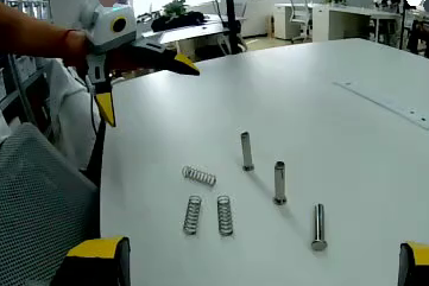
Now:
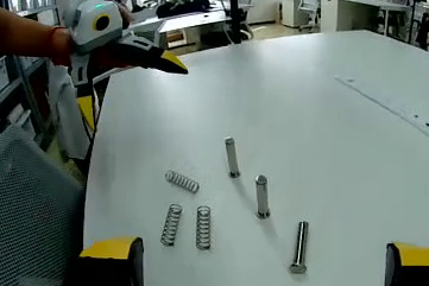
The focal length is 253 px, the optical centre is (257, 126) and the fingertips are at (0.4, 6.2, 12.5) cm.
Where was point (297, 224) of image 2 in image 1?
[313, 207]
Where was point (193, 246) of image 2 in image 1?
[215, 233]
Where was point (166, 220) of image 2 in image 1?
[187, 210]
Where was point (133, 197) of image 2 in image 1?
[150, 192]
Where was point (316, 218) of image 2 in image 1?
[329, 203]
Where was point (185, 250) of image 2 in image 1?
[208, 238]
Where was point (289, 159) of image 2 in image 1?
[297, 155]
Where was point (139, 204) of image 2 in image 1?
[154, 201]
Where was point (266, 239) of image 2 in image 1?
[285, 222]
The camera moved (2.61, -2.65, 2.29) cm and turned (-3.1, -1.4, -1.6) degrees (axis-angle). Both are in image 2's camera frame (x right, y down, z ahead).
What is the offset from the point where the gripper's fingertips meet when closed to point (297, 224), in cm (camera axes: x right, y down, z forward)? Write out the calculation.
In image 1: (313, 207)
Lens distortion: small
Without the rotation = (313, 207) rotated by (3.1, 1.4, 1.6) degrees = (317, 194)
Parallax in y = 194 - 224 = -30 px
Pixels from centre = 194 - 126 = 68 px
Depth = (focal length · move down - pixels from centre · move ahead) / parallax = (253 · (-2.65) - 68 · 2.29) / (-30) = (-670.45 - 155.72) / (-30) = -826.17 / (-30) = 27.5 cm
Right of the camera ≈ 4.6 cm
Down from the camera ≈ 11.4 cm
Offset = (right, down, depth) - fingertips = (4.6, 11.4, 27.5) - (0.4, 6.2, 12.5) = (4.2, 5.2, 15.0) cm
Would closing now pinch that exact spot? no
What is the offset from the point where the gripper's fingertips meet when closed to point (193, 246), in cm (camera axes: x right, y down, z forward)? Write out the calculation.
In image 1: (215, 233)
Lens distortion: too large to triangulate
Depth ≈ 24.9 cm
Right of the camera ≈ -7.0 cm
Down from the camera ≈ 13.1 cm
Offset = (right, down, depth) - fingertips = (-7.0, 13.1, 24.9) - (0.4, 6.2, 12.5) = (-7.4, 6.9, 12.4) cm
Would closing now pinch that exact spot? no
